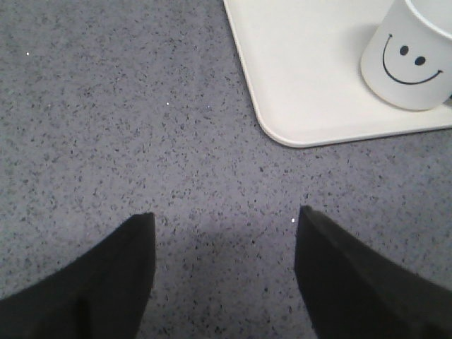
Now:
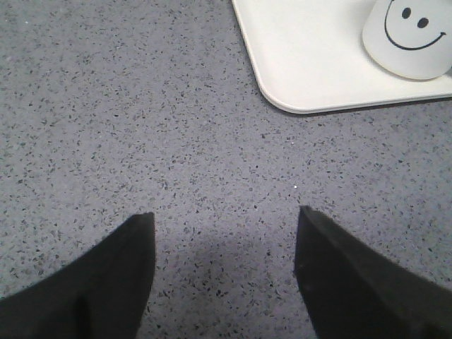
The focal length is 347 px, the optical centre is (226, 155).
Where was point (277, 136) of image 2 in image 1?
[275, 169]
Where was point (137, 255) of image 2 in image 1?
on the gripper
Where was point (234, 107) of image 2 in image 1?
[232, 140]
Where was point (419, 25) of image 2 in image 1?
[416, 63]
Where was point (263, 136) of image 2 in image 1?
[261, 169]
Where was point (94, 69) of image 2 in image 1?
[95, 102]
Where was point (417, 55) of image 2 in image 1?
[415, 89]
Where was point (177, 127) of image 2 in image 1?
[177, 161]
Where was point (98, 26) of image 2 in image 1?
[99, 56]
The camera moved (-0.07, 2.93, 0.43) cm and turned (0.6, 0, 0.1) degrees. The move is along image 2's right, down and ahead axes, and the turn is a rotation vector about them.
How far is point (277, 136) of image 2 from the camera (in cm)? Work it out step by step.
In image 1: (275, 169)
Lens distortion: small
With the camera's turn undone = (275, 169) rotated by (-0.6, 0, -0.1) degrees = (275, 173)
Shift in y = 173 - 136 = 37 px
Pixels from centre = 173 - 155 = 18 px
Depth = (focal length * move down - pixels from centre * move ahead) / shift = (347 * 2.93 - 18 * 0.43) / 37 = (1016.71 - 7.74) / 37 = 1008.97 / 37 = 27.3 cm
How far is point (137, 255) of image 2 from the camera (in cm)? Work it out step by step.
In image 1: it moves with the camera, so can't triangulate
Depth by eye ≈ 9.5 cm
